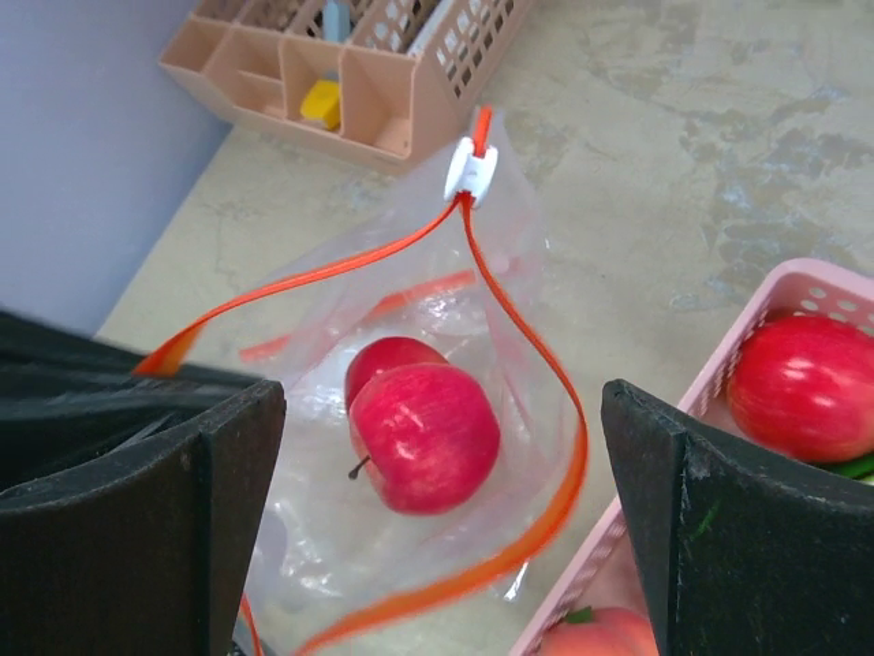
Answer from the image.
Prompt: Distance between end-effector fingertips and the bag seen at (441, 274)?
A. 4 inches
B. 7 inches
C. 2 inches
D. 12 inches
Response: D. 12 inches

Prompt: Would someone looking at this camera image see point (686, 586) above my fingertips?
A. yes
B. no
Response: B. no

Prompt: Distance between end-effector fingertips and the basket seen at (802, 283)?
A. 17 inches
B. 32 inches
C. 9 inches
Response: C. 9 inches

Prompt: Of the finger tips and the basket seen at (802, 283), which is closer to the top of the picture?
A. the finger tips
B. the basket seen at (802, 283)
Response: B. the basket seen at (802, 283)

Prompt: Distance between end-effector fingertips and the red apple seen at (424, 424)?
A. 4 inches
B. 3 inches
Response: A. 4 inches

